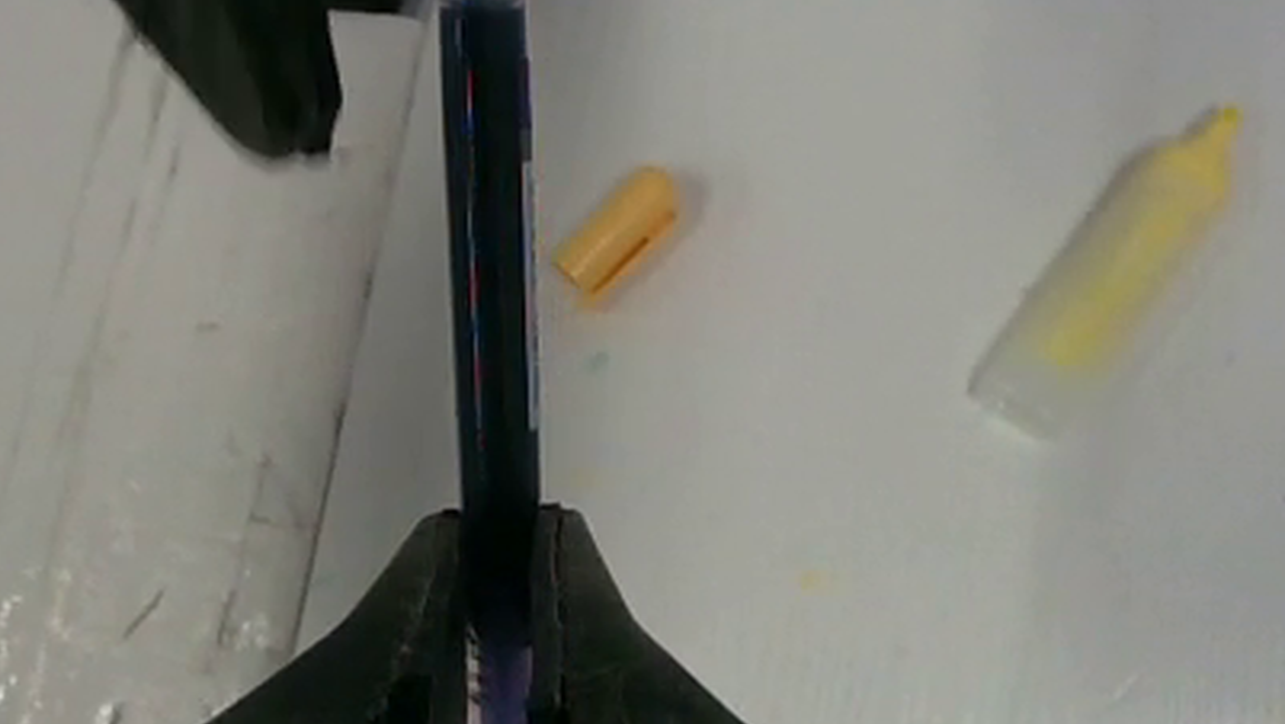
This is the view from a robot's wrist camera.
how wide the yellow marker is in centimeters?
Around 2.9 cm
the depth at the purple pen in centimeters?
Around 13.2 cm
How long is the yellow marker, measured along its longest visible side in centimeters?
Around 10.3 cm
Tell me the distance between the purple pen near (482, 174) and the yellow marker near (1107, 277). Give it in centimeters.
Around 24.6 cm
